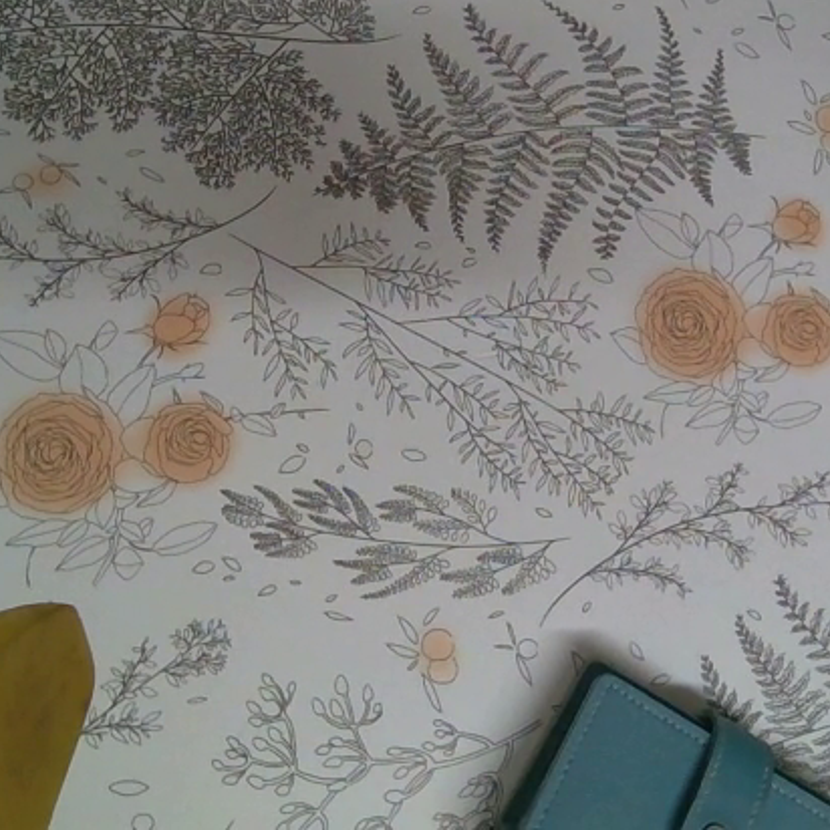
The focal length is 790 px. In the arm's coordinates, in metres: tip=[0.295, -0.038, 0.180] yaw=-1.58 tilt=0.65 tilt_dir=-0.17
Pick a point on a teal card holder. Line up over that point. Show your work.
Teal card holder: pixel (627, 764)
Where the gripper would land: (413, 547)
Error right in the image ≈ 0.064 m
Error up in the image ≈ -0.064 m
Image right, in the arm's axes = (cos(yaw), sin(yaw)) = (cos(-1.58), sin(-1.58)) = (-0.009, -1.000)
Image up, in the arm's axes = (-sin(yaw), cos(yaw)) = (1.000, -0.009)
Move = error right * image right + error up * image up = 0.064 * (-0.009, -1.000) + (-0.064) * (1.000, -0.009) = (-0.065, -0.063) m
New position = tip + move = (0.295, -0.038) + (-0.065, -0.063) = (0.230, -0.101) m
Distance to move = sqrt((-0.065)^2 + (-0.063)^2) = 0.091 m
Already lined up (within 0.02 m)? 0.091 >= 0.02, so no
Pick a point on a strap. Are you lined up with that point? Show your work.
Strap: pixel (730, 794)
Where the gripper would land: (413, 547)
Error right in the image ≈ 0.095 m
Error up in the image ≈ -0.073 m
Image right, in the arm's axes = (cos(yaw), sin(yaw)) = (cos(-1.58), sin(-1.58)) = (-0.009, -1.000)
Image up, in the arm's axes = (-sin(yaw), cos(yaw)) = (1.000, -0.009)
Move = error right * image right + error up * image up = 0.095 * (-0.009, -1.000) + (-0.073) * (1.000, -0.009) = (-0.074, -0.094) m
New position = tip + move = (0.295, -0.038) + (-0.074, -0.094) = (0.221, -0.132) m
Distance to move = sqrt((-0.074)^2 + (-0.094)^2) = 0.120 m
Lined up (within 0.02 m)? 0.120 >= 0.02, so no
